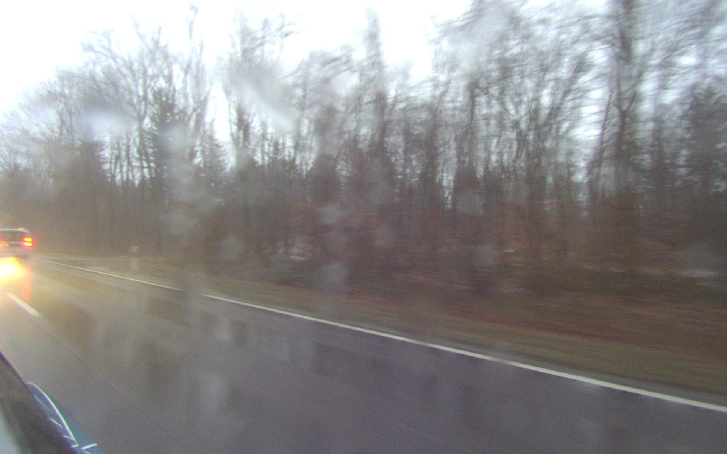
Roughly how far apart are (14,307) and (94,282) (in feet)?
15.7

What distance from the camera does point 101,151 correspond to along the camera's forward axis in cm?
4603

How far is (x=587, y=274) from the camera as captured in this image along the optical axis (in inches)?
553

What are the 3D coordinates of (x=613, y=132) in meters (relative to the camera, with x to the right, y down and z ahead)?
(9.21, -3.25, 13.61)

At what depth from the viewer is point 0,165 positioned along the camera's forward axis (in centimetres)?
6804

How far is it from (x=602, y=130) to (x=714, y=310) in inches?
266

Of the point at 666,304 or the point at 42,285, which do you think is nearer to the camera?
the point at 42,285

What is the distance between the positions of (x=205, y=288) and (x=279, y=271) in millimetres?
5513

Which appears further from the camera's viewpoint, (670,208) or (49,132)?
(49,132)

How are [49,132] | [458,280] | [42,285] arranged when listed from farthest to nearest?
1. [49,132]
2. [458,280]
3. [42,285]

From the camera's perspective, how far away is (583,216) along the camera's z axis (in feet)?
46.3

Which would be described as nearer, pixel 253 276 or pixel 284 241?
pixel 253 276

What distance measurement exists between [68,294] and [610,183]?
17411mm

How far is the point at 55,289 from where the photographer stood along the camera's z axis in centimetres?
1062

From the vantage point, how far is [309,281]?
14.4 m

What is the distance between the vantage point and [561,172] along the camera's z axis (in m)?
13.9

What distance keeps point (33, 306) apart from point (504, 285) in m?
15.1

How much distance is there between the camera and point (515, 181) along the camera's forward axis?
13.2m

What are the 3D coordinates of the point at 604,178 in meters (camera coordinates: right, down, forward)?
(9.13, -1.72, 13.99)

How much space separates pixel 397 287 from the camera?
15208 mm

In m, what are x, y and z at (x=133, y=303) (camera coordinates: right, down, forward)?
(-9.05, 3.07, 15.23)

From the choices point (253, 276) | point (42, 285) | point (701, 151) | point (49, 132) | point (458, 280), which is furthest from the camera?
point (49, 132)

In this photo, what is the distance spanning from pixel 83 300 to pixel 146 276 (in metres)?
6.79
